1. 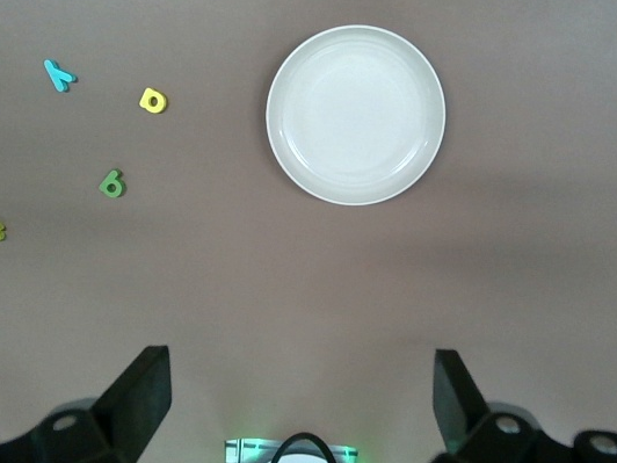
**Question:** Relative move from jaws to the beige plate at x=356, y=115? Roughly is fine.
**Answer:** 4 cm right, then 11 cm up, then 37 cm forward

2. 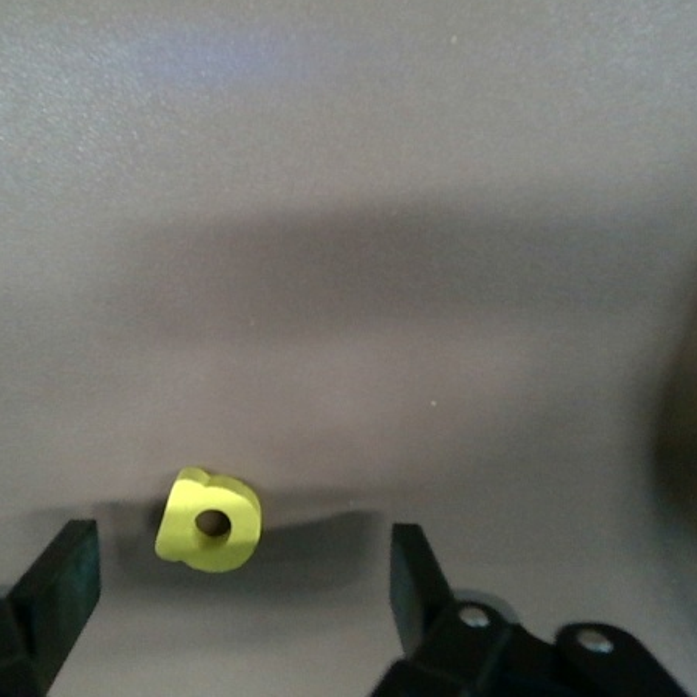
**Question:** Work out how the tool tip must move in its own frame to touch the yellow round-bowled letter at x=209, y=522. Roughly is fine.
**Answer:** 1 cm left, then 1 cm up, then 0 cm back

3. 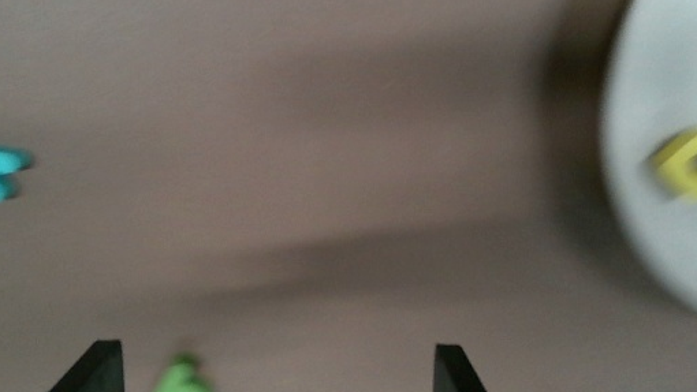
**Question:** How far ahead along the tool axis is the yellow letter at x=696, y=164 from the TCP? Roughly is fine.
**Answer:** 4 cm

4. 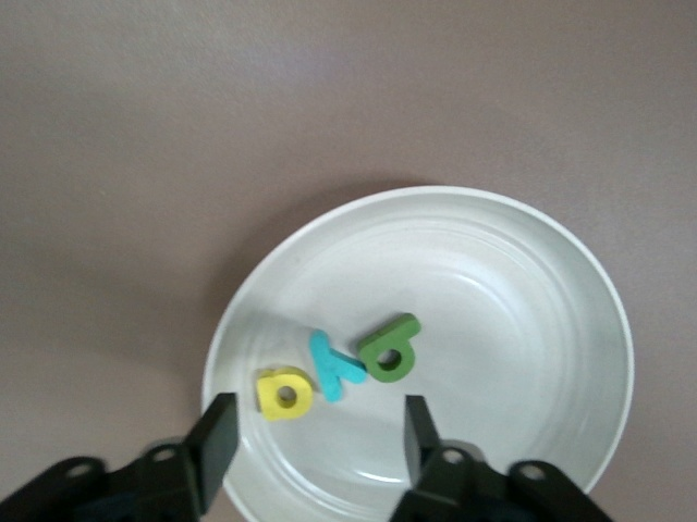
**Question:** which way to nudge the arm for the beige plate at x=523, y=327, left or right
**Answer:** Right

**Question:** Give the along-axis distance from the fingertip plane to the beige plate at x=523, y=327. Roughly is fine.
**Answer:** 5 cm

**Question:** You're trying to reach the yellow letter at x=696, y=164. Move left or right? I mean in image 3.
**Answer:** Right

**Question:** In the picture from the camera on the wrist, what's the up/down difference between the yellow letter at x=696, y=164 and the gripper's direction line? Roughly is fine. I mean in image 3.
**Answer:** 5 cm up

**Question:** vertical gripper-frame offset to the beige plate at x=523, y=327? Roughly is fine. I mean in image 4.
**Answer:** 2 cm up

